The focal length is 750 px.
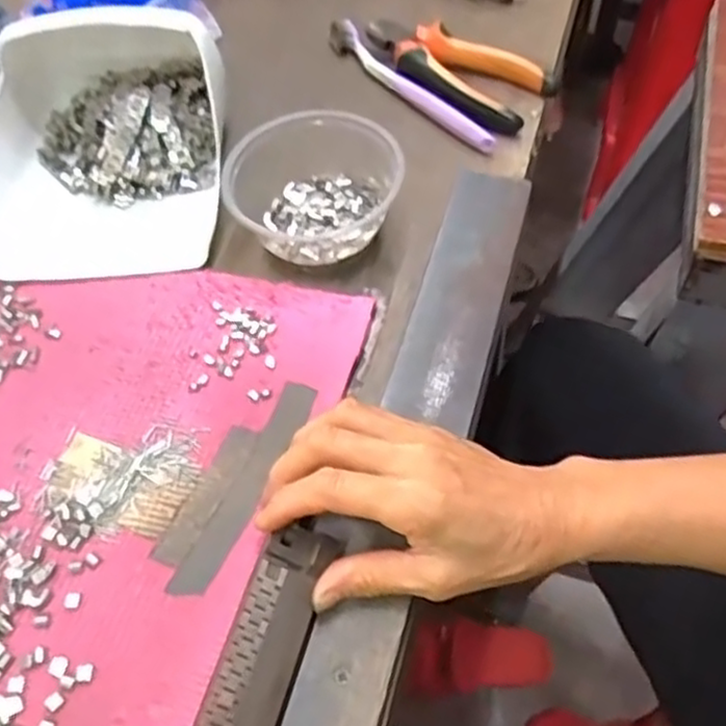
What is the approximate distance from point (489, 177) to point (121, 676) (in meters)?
0.356

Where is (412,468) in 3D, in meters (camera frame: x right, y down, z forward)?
(0.022, 0.047, 0.333)

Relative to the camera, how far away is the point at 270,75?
610 millimetres

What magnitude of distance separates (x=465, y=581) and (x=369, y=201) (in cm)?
24.7

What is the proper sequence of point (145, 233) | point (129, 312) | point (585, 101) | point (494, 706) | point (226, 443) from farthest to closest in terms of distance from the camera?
point (585, 101) > point (494, 706) > point (145, 233) > point (129, 312) > point (226, 443)

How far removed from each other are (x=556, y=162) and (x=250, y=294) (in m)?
1.355

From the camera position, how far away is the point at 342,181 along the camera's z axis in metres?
0.484

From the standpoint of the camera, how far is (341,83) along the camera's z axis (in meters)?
0.575

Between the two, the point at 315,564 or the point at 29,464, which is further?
the point at 29,464

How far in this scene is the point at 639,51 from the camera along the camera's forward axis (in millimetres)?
1300

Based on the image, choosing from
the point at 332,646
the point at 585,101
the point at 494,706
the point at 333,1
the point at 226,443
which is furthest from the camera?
the point at 585,101

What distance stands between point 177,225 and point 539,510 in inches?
11.75

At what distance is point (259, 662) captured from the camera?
1.071ft

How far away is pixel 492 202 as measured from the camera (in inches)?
18.79

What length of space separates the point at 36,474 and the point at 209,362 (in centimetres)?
10.7

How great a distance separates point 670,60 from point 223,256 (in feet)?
3.190

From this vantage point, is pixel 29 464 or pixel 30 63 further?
pixel 30 63

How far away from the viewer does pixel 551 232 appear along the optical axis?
1.403m

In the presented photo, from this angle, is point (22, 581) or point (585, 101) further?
point (585, 101)

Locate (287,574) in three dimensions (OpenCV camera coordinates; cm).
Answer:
(-3.5, 9.7, 34.5)

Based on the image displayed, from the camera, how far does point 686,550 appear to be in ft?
1.125

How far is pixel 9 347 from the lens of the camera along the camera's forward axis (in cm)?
43.9

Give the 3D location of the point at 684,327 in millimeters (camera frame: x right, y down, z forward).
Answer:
(246, -27, 572)
